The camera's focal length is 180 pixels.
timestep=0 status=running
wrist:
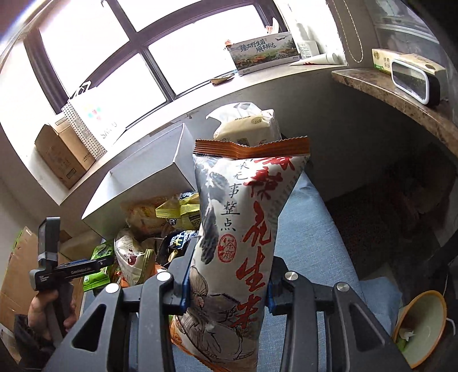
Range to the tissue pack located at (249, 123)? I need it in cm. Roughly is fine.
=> 35 centimetres.
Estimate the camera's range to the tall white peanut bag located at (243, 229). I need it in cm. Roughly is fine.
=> It's 7 centimetres away.
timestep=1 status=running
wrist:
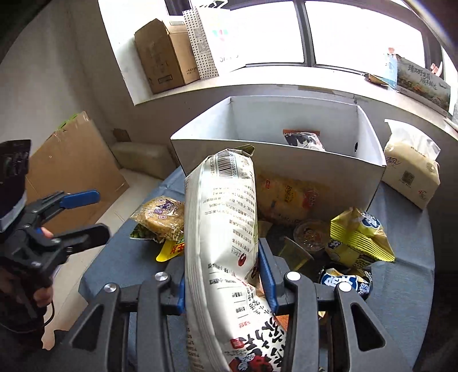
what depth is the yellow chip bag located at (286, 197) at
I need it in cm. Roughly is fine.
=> Looks like 20 centimetres.
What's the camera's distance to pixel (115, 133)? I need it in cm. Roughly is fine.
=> It's 105 centimetres away.
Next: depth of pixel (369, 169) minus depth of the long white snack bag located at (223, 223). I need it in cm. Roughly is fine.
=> The gap is 4 centimetres.
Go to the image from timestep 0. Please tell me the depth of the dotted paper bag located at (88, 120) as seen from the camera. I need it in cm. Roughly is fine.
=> That's 66 centimetres.
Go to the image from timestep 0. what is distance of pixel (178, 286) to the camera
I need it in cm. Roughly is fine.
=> Estimated at 7 centimetres.
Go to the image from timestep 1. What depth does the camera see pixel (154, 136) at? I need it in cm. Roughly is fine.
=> Roughly 82 centimetres from the viewpoint.
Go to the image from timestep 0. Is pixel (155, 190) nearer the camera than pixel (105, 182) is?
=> yes
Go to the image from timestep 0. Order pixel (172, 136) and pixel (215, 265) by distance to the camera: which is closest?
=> Pixel (215, 265), I think.
